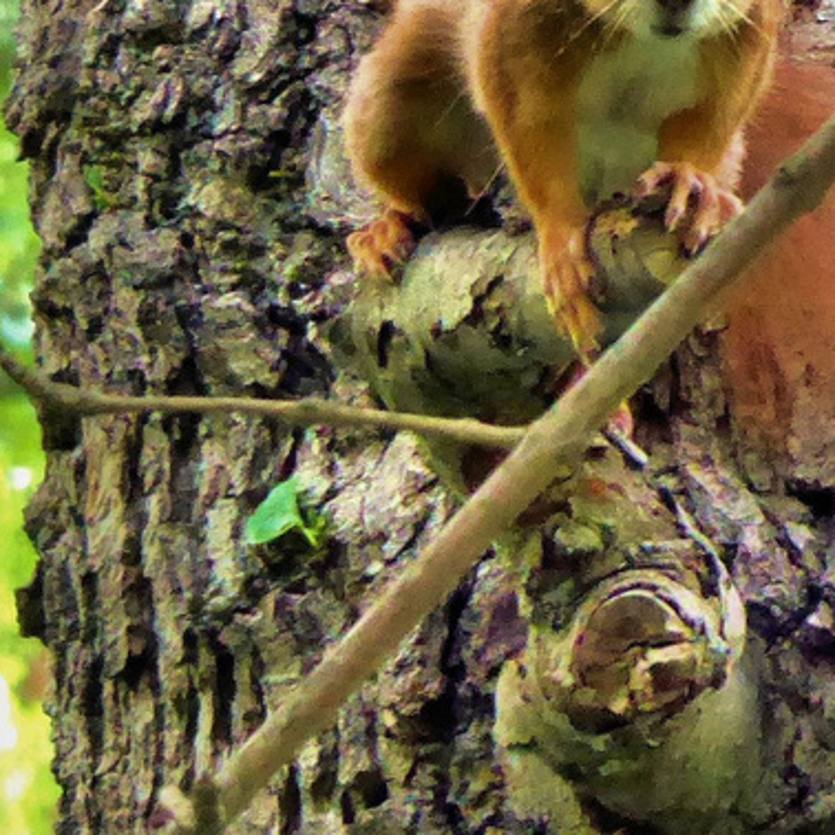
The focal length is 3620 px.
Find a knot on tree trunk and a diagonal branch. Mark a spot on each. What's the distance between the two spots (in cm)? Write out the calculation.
Knot on tree trunk: at (491, 319), depth: about 91.4 cm
Diagonal branch: at (535, 462), depth: about 75.6 cm
Offset in the image plane: about 2.4 cm
Depth offset = 91.4 - 75.6 = 15.8 cm
Straight-line distance = sqrt(offset in the image plane^2 + depth offset^2) = sqrt(2.4^2 + 15.8^2) = 16.0 cm
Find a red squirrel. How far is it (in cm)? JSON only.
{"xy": [630, 67], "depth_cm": 102.3}
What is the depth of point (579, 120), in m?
1.034
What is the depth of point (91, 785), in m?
1.072
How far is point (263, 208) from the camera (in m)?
1.051
